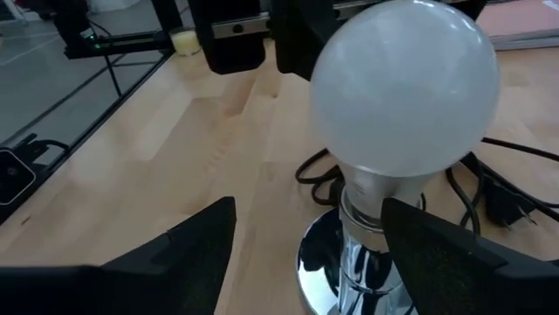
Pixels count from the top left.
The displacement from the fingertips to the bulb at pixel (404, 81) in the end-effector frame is 23 mm right, 48 mm up and 17 mm back.
